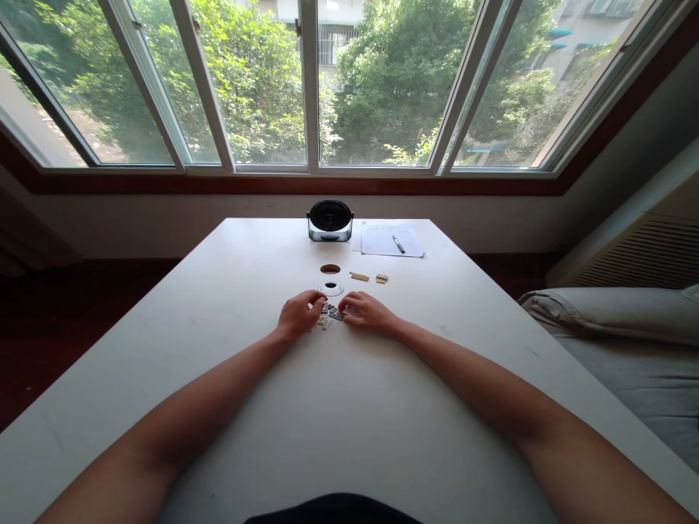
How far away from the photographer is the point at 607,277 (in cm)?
169.2

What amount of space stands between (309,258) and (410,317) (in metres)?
0.379

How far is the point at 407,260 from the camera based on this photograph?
73.0 centimetres

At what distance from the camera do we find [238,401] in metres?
0.305

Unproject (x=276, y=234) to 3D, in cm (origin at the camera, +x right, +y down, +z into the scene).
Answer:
(-29.8, -14.7, 89.9)

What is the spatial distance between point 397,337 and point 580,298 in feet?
3.209

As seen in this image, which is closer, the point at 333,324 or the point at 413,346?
the point at 413,346

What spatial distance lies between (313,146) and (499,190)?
58.98 inches

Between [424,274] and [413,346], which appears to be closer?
[413,346]

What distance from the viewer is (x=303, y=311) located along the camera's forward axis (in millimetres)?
436

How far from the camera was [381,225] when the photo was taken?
97.2cm

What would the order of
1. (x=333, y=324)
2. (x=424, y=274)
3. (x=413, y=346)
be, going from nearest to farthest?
(x=413, y=346) → (x=333, y=324) → (x=424, y=274)

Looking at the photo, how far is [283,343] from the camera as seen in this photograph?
39.8 cm

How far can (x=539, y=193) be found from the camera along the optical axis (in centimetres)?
177.4

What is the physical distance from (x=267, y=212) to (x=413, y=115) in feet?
30.555

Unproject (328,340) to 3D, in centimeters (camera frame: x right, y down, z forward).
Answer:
(-4.2, 19.8, 43.1)

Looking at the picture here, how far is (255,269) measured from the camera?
0.660 m

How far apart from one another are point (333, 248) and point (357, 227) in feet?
0.679

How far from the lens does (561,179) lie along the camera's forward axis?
5.209 feet

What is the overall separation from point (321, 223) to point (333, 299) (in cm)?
36.6

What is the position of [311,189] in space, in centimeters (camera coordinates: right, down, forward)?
(-30.7, -74.9, 175.1)

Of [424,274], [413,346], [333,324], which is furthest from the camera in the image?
[424,274]
